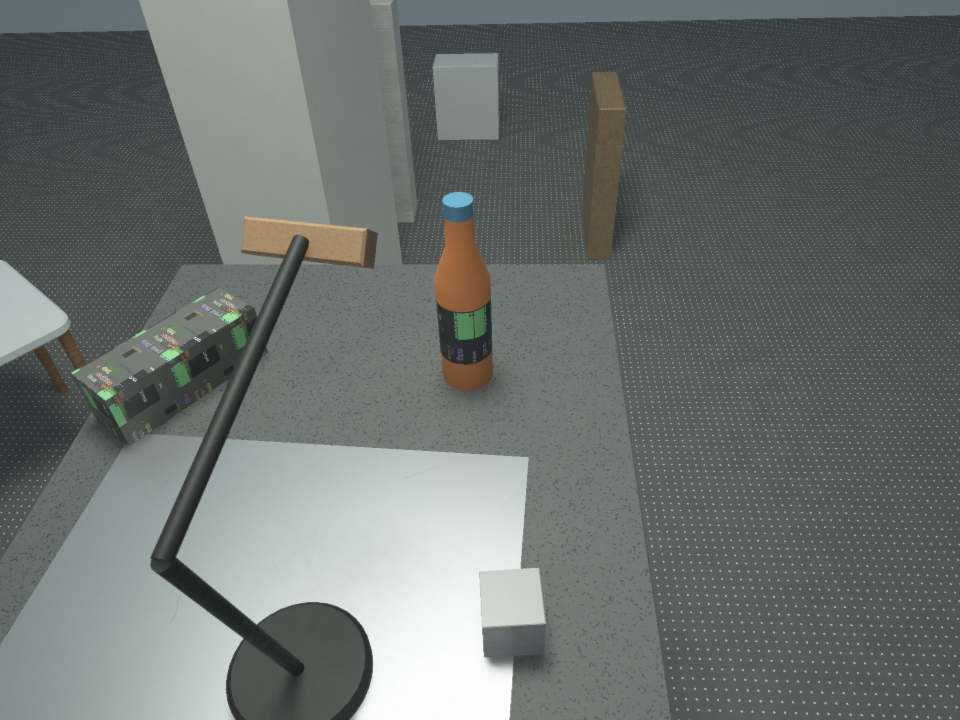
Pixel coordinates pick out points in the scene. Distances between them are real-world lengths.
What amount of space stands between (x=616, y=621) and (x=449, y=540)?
0.169 meters

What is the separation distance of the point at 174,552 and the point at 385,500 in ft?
1.158

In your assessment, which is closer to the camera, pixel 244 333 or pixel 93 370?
pixel 93 370

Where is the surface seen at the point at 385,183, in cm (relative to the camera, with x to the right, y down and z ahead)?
(-27.7, -51.8, 213.1)

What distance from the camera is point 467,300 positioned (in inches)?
29.78

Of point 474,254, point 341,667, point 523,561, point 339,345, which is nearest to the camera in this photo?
point 341,667

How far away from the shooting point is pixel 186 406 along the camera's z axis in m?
0.832

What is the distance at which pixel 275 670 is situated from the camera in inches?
22.91

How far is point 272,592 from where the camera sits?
2.146ft

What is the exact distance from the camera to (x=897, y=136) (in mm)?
3230

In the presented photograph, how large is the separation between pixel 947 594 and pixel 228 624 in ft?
5.469

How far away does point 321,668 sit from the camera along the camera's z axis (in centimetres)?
58.2

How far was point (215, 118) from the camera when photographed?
137.0cm

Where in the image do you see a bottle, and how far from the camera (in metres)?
(463, 300), 0.756 metres

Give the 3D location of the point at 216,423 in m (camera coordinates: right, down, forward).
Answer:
(-0.151, 0.036, 0.415)

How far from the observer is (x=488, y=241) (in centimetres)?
269.6

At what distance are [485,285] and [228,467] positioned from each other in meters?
0.331

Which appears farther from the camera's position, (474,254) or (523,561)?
(474,254)
